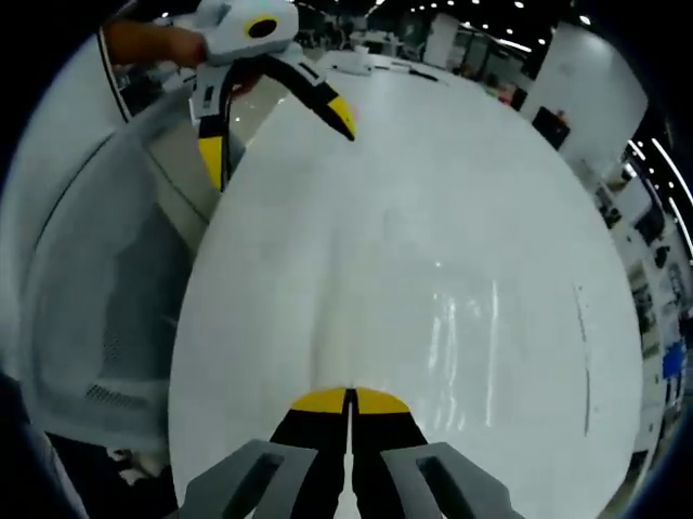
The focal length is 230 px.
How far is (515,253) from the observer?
10.64 inches

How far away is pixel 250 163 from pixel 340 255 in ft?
0.68

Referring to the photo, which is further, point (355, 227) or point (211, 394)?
point (355, 227)

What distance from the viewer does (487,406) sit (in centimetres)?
17.7

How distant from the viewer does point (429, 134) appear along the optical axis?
389 millimetres

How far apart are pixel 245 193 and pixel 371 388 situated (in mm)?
269

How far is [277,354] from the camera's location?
0.18 metres

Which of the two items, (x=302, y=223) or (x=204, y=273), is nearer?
(x=204, y=273)

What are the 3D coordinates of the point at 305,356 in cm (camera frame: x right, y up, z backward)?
(-3.6, -6.9, -18.7)

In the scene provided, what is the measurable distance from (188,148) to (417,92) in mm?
689

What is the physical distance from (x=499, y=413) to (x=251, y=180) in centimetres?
41.8

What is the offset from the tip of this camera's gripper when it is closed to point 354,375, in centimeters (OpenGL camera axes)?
(-0.5, -3.0, -5.7)

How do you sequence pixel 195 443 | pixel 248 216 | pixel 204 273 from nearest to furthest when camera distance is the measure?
pixel 195 443, pixel 204 273, pixel 248 216

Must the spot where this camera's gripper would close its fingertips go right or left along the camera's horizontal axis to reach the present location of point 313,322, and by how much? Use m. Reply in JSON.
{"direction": "left", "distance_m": 0.042}

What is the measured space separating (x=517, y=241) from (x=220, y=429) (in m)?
0.44

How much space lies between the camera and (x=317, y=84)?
0.16m

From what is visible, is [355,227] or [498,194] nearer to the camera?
[355,227]

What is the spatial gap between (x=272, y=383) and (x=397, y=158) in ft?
1.15

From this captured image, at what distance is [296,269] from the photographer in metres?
0.22

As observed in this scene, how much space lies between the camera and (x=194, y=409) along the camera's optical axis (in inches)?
5.89

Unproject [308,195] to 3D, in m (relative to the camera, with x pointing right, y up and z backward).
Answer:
(-0.049, 0.101, -0.269)

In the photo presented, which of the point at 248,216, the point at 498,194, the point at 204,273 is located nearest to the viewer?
the point at 204,273

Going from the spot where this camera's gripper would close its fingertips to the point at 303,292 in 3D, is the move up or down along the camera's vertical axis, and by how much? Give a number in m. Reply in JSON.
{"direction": "up", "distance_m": 0.040}

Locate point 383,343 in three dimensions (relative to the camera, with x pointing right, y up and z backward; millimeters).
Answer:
(33, -60, -200)

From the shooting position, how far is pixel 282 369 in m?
0.18

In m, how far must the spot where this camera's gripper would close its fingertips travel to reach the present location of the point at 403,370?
0.08

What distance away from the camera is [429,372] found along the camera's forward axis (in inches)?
7.52
